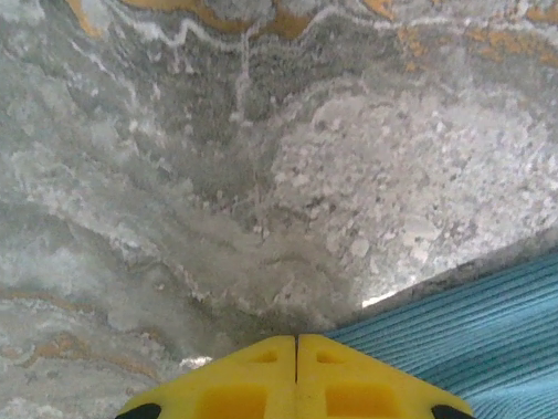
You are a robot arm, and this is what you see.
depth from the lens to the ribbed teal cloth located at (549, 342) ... 0.09 m
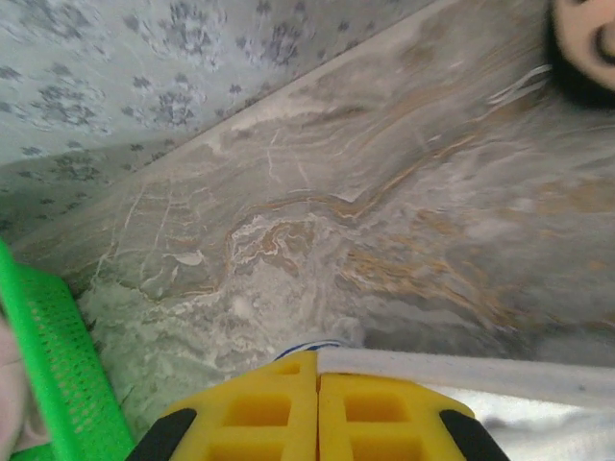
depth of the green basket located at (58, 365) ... 0.28 m
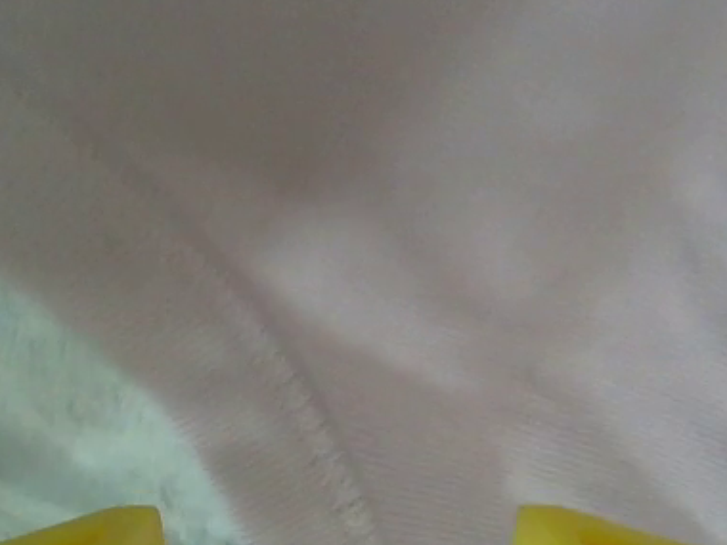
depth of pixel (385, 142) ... 0.13 m
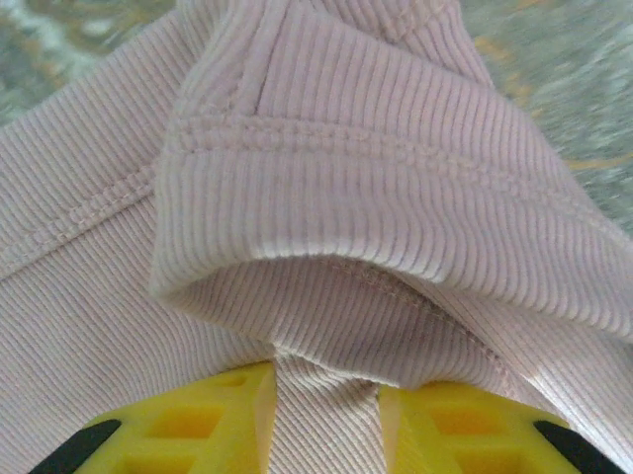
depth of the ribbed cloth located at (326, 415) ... 0.09 m
